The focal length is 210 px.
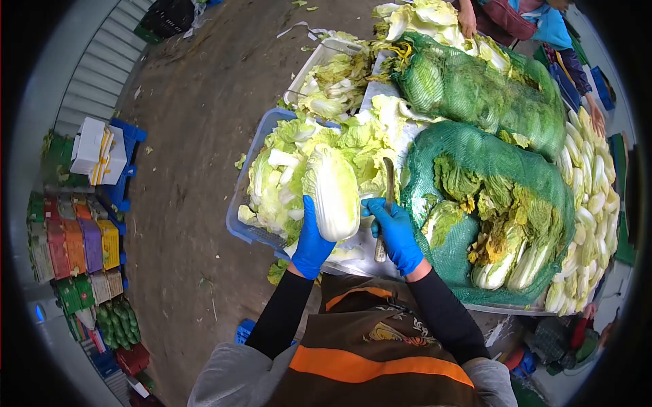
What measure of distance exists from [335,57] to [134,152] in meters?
2.164

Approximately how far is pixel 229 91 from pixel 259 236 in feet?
4.271

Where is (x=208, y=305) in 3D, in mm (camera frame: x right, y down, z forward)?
(-999, 936, 1410)

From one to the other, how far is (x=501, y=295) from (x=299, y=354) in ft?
1.819

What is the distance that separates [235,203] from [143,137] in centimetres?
182.1

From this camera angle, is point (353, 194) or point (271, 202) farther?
point (271, 202)

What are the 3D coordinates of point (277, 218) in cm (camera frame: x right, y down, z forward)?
(-18.6, 8.5, 81.3)

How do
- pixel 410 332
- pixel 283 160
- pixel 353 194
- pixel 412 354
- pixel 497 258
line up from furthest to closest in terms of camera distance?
pixel 283 160 > pixel 497 258 > pixel 353 194 > pixel 410 332 > pixel 412 354

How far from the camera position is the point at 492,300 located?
1.240 ft

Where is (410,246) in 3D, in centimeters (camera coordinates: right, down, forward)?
(14.6, 8.4, 32.4)

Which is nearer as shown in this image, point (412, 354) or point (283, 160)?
point (412, 354)

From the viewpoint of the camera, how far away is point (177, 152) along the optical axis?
4.768 feet

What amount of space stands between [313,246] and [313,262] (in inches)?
1.34

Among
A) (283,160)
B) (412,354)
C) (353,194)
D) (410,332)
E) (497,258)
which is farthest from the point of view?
(283,160)

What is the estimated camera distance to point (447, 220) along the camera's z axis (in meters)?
0.531

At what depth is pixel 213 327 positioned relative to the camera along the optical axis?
140.2 cm

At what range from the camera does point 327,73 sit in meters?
1.143

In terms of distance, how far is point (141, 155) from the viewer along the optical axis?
150.1 cm

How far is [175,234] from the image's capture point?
4.645 feet

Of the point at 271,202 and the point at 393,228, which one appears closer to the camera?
the point at 393,228

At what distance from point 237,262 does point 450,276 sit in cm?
137.0

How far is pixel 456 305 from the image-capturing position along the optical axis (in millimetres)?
280

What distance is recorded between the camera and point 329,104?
1.002m
